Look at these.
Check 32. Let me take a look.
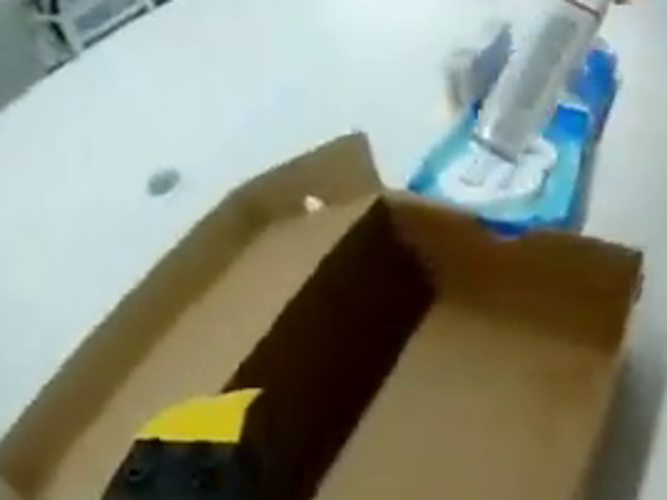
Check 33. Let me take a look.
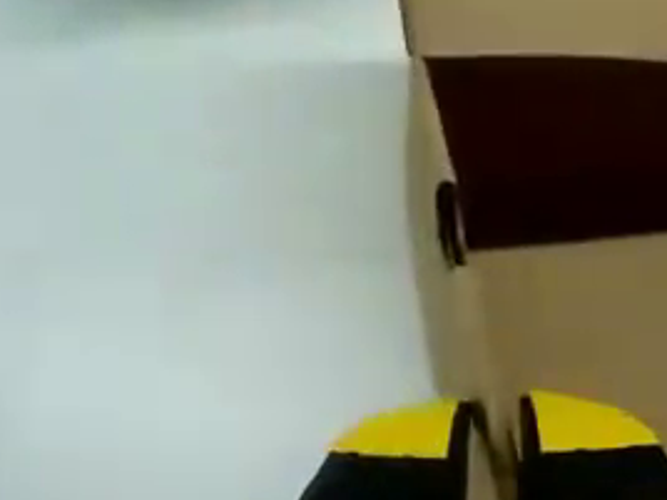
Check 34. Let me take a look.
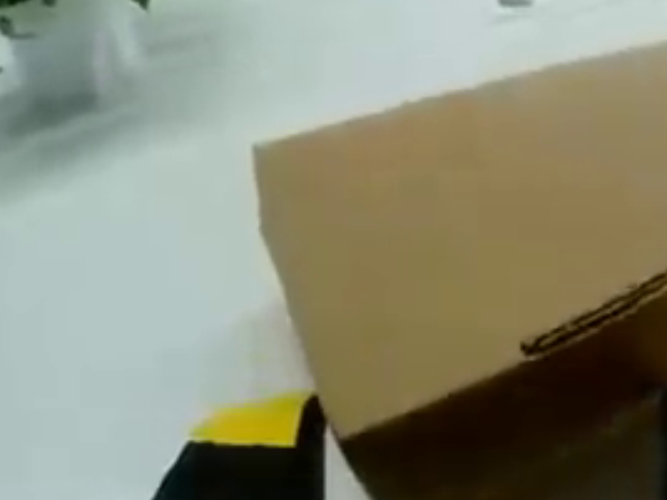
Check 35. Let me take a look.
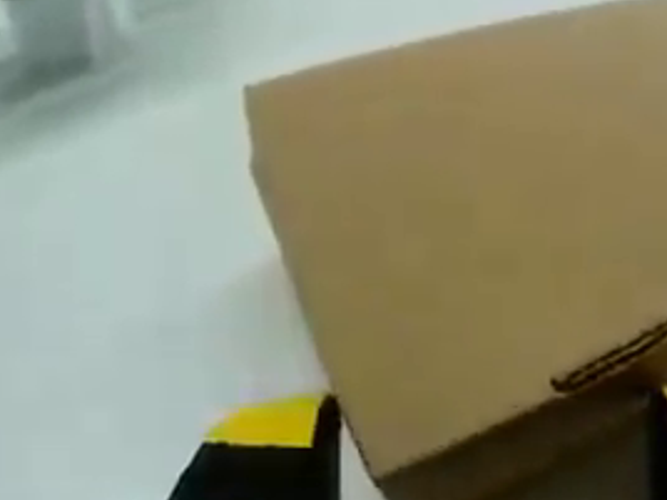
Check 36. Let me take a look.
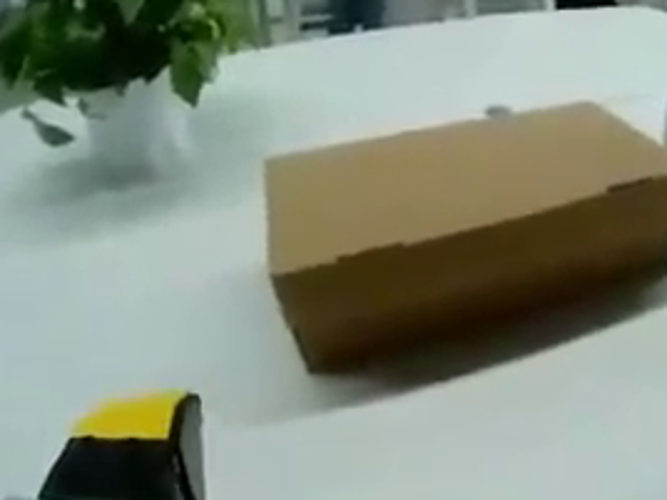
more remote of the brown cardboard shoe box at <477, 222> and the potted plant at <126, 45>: the potted plant
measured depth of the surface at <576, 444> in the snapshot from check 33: 8.6 cm
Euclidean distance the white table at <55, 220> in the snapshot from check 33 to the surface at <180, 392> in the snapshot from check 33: 12.8 cm
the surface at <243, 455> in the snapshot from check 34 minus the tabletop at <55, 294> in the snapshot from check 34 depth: -22.0 cm
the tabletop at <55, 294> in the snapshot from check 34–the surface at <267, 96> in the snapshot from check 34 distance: 24.1 cm
